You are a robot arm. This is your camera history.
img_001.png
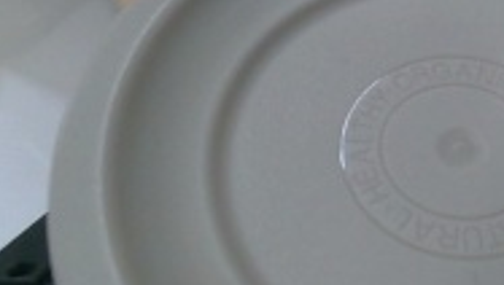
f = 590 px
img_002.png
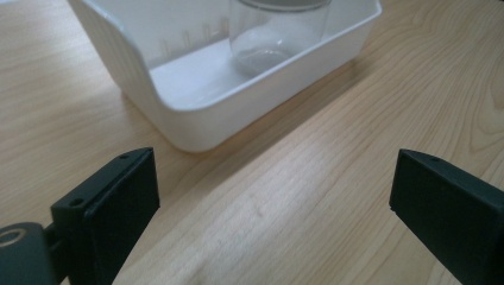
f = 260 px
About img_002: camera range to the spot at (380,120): 211 millimetres.
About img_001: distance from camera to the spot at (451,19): 84 millimetres.
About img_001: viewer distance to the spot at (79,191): 74 millimetres.
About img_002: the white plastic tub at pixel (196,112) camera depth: 139 millimetres.
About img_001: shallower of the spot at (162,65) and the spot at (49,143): The spot at (162,65).
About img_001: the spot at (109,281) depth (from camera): 67 millimetres.
